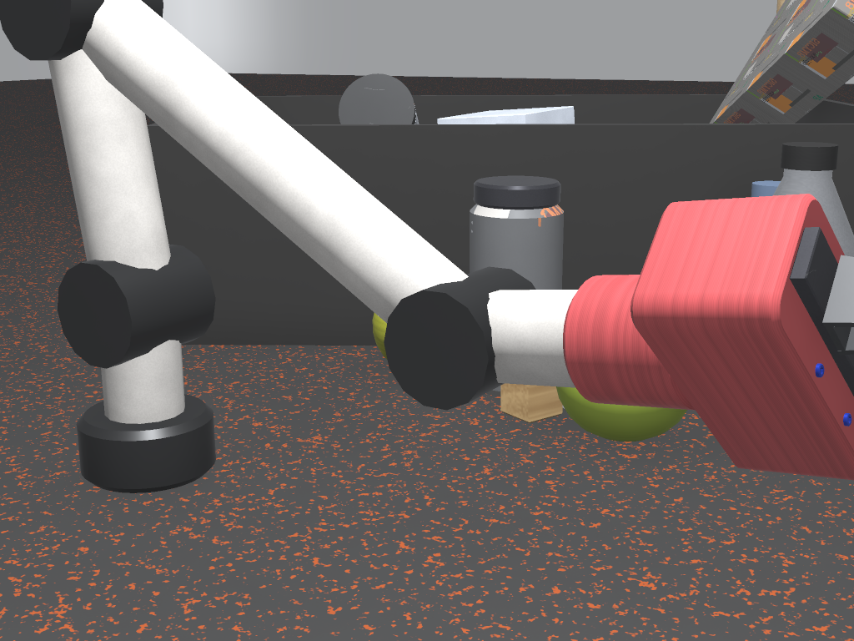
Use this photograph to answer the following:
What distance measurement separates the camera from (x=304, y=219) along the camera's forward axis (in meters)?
0.530

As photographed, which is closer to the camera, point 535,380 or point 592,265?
point 535,380

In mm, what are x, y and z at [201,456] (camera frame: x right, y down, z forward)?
(-123, 74, 609)

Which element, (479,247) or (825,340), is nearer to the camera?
(825,340)

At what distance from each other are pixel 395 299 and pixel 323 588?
13.5cm

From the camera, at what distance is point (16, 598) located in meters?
0.485

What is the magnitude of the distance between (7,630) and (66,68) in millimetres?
275

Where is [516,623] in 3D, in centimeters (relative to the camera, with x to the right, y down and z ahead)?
(3.7, 12.6, 46.3)

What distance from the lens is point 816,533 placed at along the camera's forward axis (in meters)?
0.544

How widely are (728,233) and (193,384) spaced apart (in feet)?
1.551

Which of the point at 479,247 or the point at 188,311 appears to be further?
the point at 479,247

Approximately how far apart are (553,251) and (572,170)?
13.1 centimetres

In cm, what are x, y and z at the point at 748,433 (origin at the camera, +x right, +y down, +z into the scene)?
(12.8, 4.5, 44.3)

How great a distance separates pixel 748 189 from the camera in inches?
32.83

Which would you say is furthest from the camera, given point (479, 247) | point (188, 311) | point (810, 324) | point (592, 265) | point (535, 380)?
point (592, 265)

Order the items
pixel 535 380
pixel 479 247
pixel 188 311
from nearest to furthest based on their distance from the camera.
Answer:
pixel 535 380 < pixel 188 311 < pixel 479 247

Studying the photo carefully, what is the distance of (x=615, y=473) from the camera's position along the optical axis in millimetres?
619

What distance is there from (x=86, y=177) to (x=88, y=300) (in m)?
0.063

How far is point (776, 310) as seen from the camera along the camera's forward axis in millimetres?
372

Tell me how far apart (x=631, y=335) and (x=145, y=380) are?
0.276 m

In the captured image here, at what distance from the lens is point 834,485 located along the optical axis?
0.602 metres

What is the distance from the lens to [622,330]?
1.471 feet

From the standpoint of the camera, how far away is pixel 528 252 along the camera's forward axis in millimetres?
716
